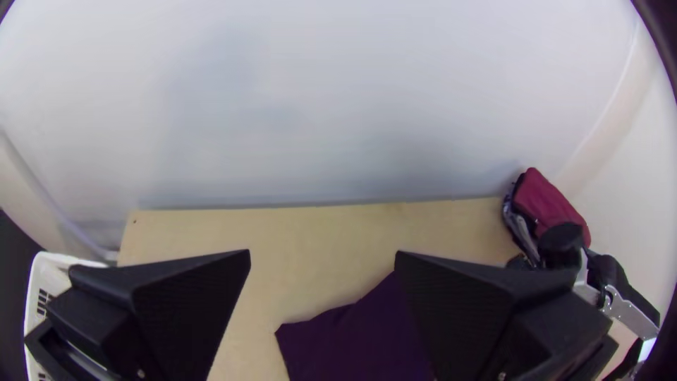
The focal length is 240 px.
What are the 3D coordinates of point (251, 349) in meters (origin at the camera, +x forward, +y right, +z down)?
(0.319, -0.111, 0.245)

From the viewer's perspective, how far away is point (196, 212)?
0.454 meters

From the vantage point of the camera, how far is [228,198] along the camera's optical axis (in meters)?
0.519

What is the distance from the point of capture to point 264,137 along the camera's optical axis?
1.325ft

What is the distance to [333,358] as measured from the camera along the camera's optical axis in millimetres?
321

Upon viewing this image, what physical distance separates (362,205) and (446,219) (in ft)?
0.673

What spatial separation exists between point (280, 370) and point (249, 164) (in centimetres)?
37.0

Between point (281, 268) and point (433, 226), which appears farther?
point (433, 226)

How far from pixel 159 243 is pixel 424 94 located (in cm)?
57.1

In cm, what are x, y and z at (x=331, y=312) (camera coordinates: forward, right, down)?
(36.8, 1.7, 19.4)

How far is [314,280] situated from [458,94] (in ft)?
1.395

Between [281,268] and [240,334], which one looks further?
[281,268]

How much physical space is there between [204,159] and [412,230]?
1.440 feet

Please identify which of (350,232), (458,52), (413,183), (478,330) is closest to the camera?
(478,330)

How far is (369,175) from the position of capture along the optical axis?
52.0 cm

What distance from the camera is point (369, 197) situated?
584 mm

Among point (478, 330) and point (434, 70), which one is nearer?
point (478, 330)

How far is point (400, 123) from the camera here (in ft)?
1.367

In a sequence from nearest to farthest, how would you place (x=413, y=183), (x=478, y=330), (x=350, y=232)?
(x=478, y=330) → (x=350, y=232) → (x=413, y=183)

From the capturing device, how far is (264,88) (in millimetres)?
330

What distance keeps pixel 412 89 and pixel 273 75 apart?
22.4 cm

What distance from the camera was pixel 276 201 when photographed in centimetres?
54.7

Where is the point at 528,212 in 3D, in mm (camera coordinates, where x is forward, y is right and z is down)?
(414, 483, 39)
